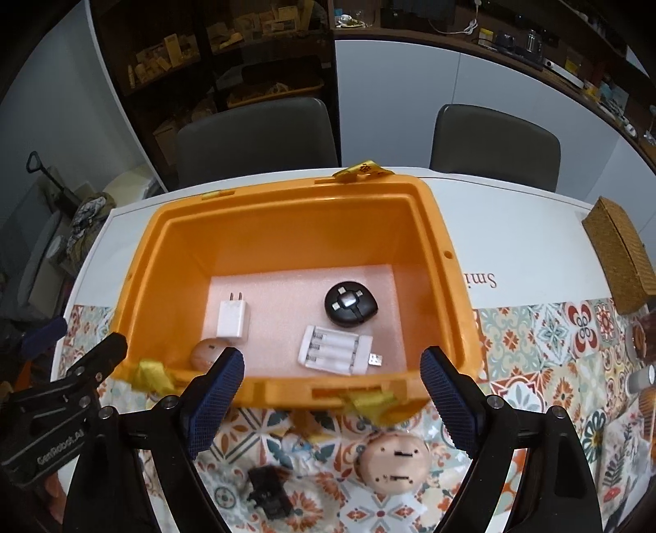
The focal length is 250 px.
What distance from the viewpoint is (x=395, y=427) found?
0.792ft

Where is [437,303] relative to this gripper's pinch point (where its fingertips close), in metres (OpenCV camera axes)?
(0.076, -0.021, 0.044)

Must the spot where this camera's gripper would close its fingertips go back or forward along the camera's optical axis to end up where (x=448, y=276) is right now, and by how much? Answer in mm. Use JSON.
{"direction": "forward", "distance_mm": 38}

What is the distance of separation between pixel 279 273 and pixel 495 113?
1.779ft

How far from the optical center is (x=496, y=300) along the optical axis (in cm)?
30.6

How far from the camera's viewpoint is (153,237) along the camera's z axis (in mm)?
219

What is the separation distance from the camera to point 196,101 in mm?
814

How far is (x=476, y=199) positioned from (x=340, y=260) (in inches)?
12.10

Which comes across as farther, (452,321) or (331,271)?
(331,271)

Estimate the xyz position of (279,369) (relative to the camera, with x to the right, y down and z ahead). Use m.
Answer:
(-0.060, 0.100, 0.275)

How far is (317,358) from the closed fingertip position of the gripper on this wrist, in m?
0.144

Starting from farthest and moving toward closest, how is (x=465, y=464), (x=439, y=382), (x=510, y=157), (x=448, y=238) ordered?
(x=510, y=157), (x=465, y=464), (x=448, y=238), (x=439, y=382)

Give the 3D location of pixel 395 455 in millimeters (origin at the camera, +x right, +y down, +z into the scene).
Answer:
(62, 168, 199)

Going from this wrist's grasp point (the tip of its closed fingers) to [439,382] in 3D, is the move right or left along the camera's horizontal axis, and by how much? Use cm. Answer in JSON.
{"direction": "right", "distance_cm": 4.2}

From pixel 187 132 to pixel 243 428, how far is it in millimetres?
594

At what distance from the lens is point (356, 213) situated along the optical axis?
24.5 centimetres

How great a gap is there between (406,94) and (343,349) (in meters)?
0.794

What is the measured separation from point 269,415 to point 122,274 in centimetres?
40.1

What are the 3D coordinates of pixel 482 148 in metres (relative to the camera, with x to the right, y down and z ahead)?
(0.316, -0.281, 0.406)

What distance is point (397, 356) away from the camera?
270 millimetres

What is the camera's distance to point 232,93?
2.596 ft

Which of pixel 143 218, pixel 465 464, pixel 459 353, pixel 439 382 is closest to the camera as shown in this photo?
pixel 439 382

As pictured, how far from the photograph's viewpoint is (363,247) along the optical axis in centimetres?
29.4

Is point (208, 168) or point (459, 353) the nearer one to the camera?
point (459, 353)

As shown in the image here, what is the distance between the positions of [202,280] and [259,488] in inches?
10.62

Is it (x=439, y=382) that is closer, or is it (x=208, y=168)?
(x=439, y=382)

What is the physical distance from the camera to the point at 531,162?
0.403m
